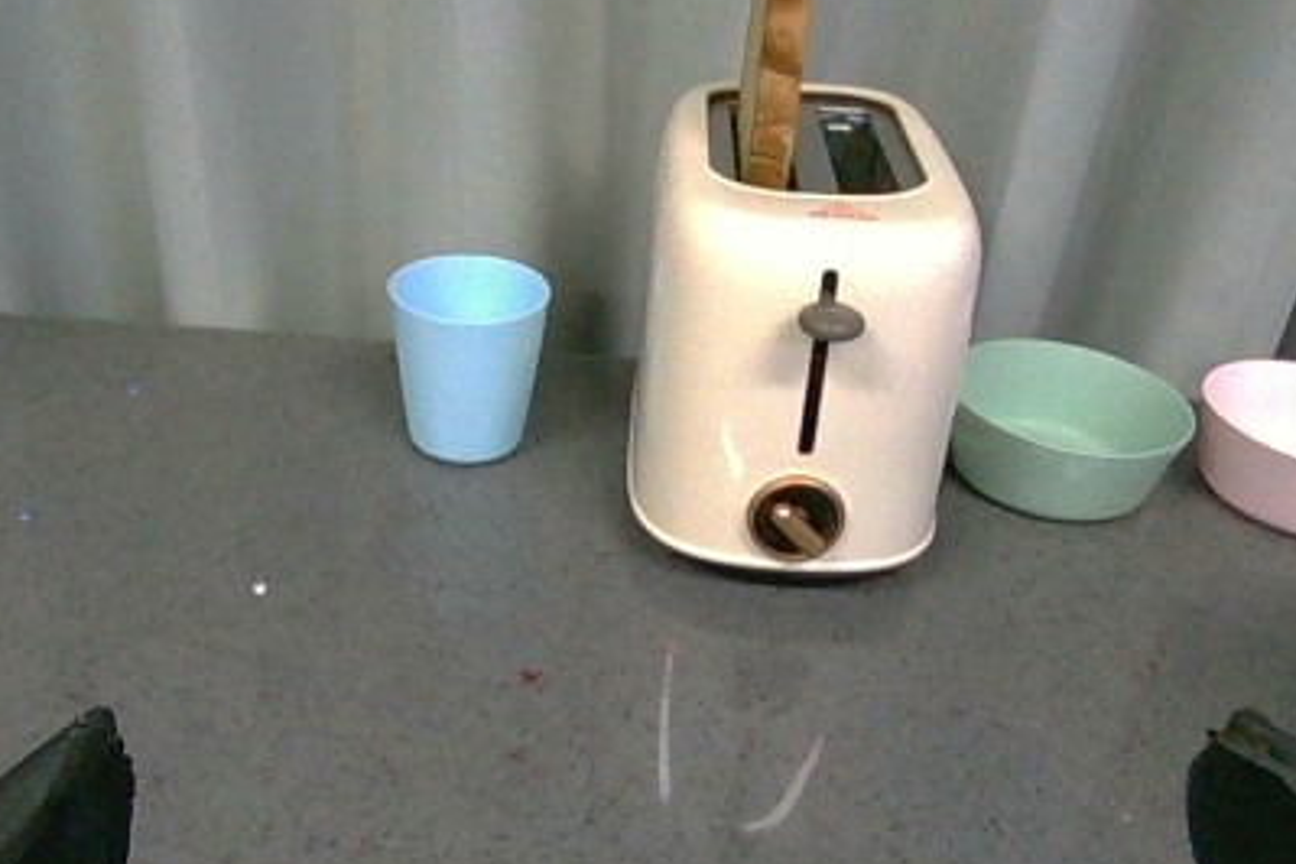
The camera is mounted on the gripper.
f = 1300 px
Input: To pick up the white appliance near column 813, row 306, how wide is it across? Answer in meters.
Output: 0.125
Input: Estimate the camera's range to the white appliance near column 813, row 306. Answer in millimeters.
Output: 475
